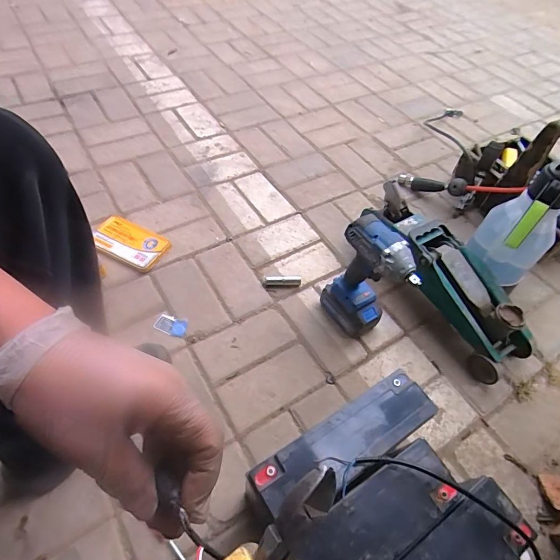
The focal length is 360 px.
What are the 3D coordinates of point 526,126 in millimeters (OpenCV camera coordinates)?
(842, -523, 1242)

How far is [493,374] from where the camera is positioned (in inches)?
25.95

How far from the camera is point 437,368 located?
702mm

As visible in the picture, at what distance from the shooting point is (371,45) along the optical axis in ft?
5.243

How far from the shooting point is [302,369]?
683 mm

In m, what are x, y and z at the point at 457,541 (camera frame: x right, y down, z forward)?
(0.196, 0.289, 0.401)

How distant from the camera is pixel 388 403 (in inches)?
18.96

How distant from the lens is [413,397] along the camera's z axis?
49.0cm

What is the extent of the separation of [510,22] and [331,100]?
124.7 centimetres

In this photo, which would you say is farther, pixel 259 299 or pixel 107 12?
pixel 107 12

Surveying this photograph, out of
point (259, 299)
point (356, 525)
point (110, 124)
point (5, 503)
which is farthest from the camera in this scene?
point (110, 124)

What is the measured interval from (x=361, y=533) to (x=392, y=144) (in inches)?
41.55

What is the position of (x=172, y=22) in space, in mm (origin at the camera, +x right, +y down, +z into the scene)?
(-454, -1089, 1553)

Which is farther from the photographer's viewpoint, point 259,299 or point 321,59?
point 321,59

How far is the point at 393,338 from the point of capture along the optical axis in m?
0.733

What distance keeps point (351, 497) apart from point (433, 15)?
7.478 ft

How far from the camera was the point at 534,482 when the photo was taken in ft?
1.947

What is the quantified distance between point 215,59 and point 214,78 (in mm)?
155

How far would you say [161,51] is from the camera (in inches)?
55.56

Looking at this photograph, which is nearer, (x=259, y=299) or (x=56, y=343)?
(x=56, y=343)

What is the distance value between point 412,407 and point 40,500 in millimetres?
542

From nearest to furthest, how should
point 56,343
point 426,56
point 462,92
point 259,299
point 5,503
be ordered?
point 56,343 → point 5,503 → point 259,299 → point 462,92 → point 426,56

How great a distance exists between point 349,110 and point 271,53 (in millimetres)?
473
